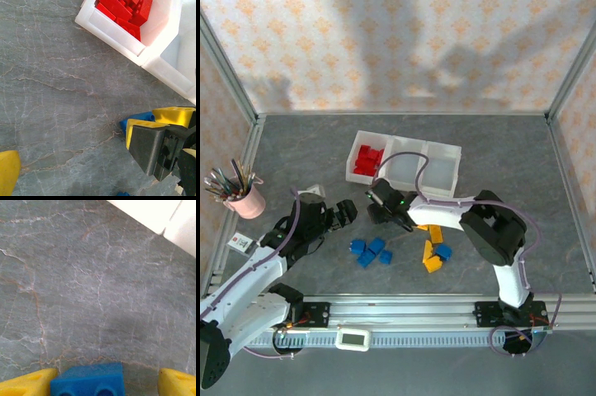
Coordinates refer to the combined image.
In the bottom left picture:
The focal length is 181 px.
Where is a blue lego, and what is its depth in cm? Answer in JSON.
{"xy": [89, 393], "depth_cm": 7.3}
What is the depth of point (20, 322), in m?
0.12
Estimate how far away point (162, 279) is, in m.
0.12
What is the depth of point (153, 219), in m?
0.09
